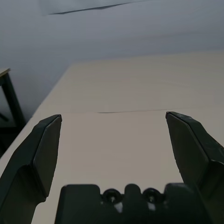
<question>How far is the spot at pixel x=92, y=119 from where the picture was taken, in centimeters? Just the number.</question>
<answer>48.1</answer>
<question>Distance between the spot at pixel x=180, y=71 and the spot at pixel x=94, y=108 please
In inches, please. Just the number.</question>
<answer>16.8</answer>
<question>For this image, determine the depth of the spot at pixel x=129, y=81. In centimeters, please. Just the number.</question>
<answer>70.5</answer>
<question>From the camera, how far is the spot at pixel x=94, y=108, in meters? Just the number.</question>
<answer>0.531</answer>
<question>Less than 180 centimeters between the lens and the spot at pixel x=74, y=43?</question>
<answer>yes</answer>
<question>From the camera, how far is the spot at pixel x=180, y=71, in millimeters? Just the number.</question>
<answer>759</answer>
